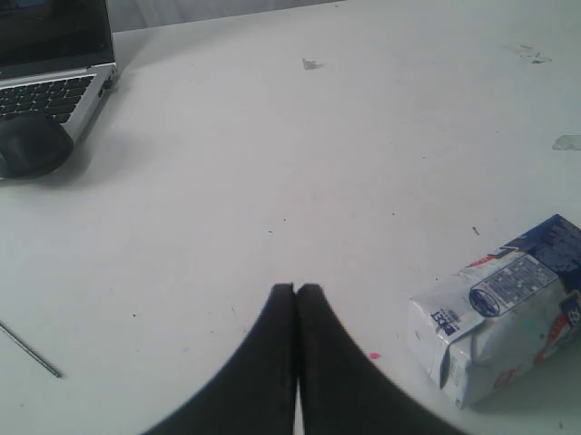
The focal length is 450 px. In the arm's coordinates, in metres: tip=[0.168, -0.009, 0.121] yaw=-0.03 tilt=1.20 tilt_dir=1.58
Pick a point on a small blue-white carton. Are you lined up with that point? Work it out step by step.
Small blue-white carton: pixel (508, 304)
Going straight down, the gripper lands: below the image
Error right in the image ≈ 0.087 m
Error up in the image ≈ 0.047 m
Image right, in the arm's axes = (cos(yaw), sin(yaw)) = (cos(-0.03), sin(-0.03)) = (1.000, -0.030)
Image up, in the arm's axes = (-sin(yaw), cos(yaw)) = (0.030, 1.000)
Move = error right * image right + error up * image up = 0.087 * (1.000, -0.030) + 0.047 * (0.030, 1.000) = (0.088, 0.044) m
New position = tip + move = (0.168, -0.009) + (0.088, 0.044) = (0.256, 0.035) m
Distance to move = sqrt(0.088^2 + 0.044^2) = 0.098 m
Lined up (within 0.02 m)? 0.098 >= 0.02, so no
